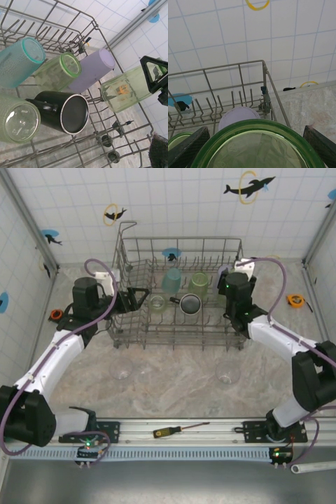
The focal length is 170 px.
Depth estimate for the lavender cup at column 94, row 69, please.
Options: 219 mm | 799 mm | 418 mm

418 mm

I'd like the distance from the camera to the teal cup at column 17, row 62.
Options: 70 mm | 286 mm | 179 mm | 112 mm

286 mm

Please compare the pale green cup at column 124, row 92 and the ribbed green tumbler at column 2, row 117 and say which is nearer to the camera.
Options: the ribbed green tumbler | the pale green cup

the ribbed green tumbler

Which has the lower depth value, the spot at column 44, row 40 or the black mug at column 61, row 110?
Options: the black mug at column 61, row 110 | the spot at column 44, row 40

the black mug at column 61, row 110

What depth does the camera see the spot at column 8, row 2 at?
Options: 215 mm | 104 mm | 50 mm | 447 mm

447 mm

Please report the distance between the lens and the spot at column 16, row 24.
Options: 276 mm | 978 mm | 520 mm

520 mm

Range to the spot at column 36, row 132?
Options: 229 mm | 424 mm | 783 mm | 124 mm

229 mm

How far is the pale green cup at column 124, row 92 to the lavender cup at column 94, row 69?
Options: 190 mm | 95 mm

95 mm

